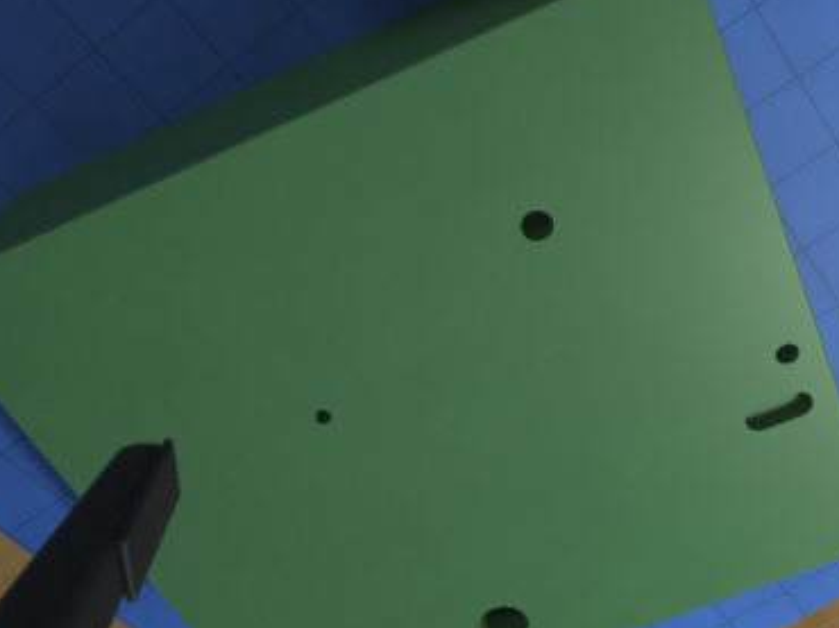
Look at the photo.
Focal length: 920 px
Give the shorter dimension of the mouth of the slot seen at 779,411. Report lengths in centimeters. 0.8
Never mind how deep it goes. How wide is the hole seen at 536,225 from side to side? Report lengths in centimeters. 0.8
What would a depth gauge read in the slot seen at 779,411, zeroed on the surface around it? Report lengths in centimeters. 0.4
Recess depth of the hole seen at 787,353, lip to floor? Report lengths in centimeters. 0.4
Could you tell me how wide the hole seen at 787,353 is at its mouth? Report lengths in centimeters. 0.6
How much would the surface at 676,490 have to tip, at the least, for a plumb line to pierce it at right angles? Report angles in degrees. 0
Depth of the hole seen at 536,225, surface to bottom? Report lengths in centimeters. 0.7
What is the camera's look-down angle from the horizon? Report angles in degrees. 60
